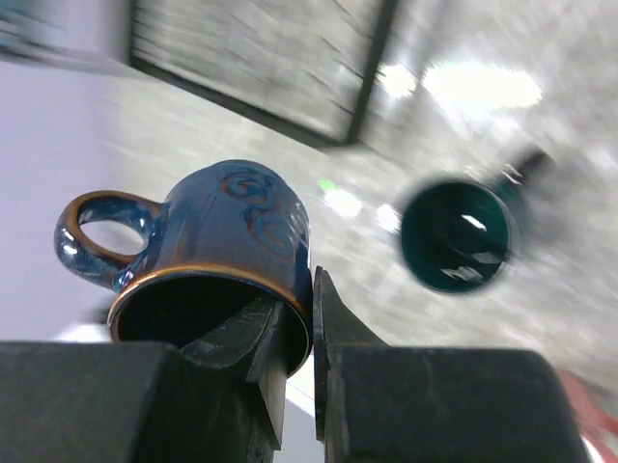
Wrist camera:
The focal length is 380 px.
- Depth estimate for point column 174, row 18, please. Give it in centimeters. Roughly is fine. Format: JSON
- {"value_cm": 53}
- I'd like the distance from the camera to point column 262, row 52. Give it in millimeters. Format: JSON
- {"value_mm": 459}
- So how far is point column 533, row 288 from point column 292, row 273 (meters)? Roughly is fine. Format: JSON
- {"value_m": 0.28}
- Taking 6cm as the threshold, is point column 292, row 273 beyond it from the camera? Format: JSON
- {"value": true}
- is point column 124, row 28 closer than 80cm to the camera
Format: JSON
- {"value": true}
